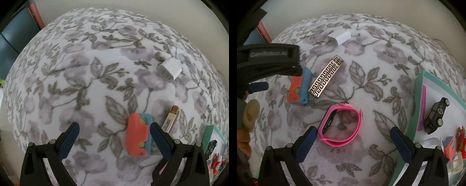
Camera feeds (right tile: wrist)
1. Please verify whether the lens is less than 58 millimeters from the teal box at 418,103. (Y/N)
N
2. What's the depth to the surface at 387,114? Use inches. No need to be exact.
5 inches
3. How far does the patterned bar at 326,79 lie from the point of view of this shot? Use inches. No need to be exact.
5 inches
